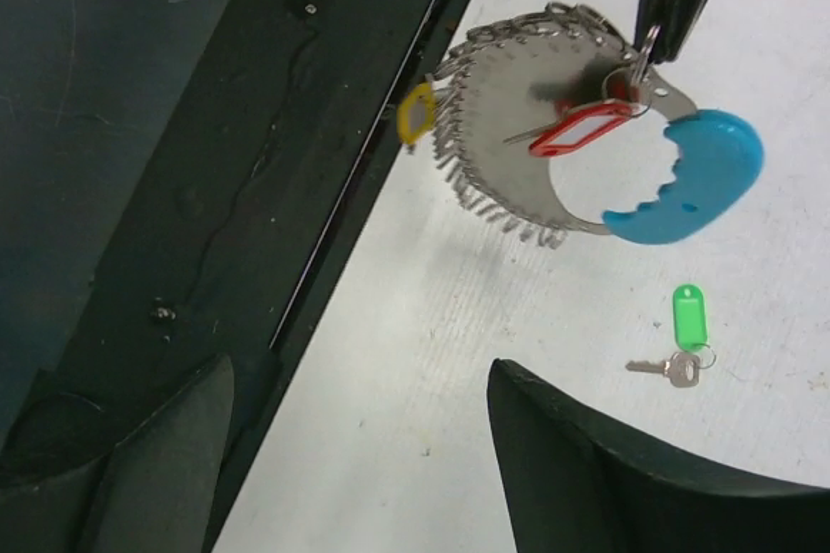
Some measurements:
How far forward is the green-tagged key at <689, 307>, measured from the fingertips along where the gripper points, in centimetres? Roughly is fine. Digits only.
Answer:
18
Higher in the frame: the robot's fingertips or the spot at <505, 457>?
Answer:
The robot's fingertips
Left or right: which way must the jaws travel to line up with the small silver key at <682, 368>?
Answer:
right
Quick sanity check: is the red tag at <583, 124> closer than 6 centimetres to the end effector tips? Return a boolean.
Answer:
False
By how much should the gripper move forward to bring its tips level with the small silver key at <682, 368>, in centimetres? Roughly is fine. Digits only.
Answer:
14
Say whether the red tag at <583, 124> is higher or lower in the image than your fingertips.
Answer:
Higher
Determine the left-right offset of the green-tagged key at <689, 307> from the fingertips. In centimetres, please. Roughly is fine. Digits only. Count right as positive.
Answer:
23
